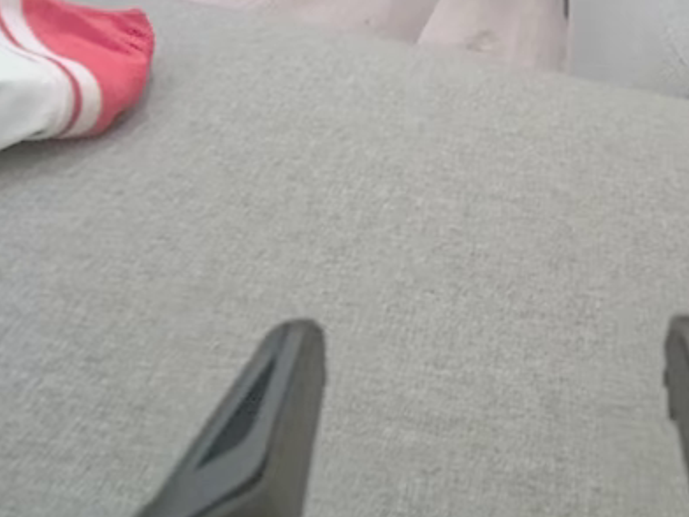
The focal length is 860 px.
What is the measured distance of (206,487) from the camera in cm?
8.0

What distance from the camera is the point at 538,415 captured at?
23.1 cm

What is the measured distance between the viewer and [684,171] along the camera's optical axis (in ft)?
1.178

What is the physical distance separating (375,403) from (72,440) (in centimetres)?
7.5

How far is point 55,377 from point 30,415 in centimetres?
1.3

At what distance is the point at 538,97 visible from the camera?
0.422 metres

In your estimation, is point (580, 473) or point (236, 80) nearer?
point (580, 473)

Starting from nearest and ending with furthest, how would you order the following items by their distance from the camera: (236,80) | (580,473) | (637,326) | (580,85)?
(580,473), (637,326), (236,80), (580,85)

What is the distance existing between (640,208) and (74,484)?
0.734 feet

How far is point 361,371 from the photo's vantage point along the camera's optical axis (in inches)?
9.53

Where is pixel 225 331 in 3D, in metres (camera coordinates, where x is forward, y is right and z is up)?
(0.252, -0.033, -0.021)

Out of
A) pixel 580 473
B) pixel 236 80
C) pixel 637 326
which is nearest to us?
pixel 580 473

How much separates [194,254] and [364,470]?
9.9 cm

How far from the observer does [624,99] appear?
0.445 m

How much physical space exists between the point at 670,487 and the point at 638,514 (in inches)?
0.52

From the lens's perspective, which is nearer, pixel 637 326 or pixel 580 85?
pixel 637 326

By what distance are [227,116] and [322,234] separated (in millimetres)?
94

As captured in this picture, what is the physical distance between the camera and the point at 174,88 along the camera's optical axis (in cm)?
38.6

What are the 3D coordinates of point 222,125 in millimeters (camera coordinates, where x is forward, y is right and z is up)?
(358, -47, 53)

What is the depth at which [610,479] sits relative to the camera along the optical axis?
216 millimetres

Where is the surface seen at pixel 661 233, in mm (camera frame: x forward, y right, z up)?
(310, 119, 10)

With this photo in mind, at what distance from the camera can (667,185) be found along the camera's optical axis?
1.129 ft
